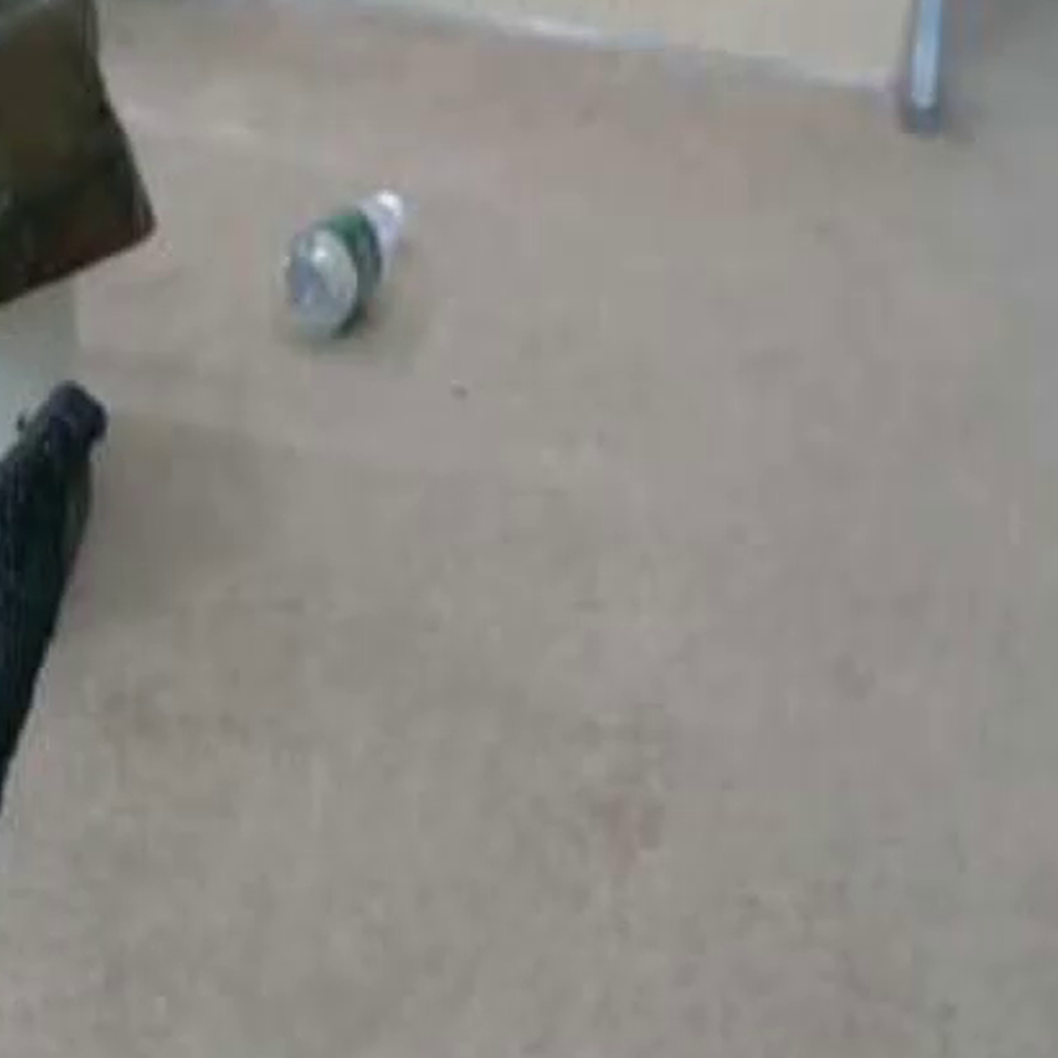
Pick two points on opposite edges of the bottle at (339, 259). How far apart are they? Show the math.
Real size ≈ 7.3 cm
Edges: (295, 236), (382, 282)
Apparent size = sqrt((382 - 295)^2 + (282 - 236)^2) = 98 px
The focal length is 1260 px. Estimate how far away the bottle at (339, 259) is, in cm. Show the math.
Distance from the camera = focal length * real size / apparent size = 1260 * 7.3 / 98 = 93.9 cm
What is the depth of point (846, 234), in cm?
114.4
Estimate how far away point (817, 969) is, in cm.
54.1
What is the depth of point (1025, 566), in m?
0.78
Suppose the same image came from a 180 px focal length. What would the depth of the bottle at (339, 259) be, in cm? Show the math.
Distance from the camera = focal length * real size / apparent size = 180 * 7.3 / 98 = 13.4 cm
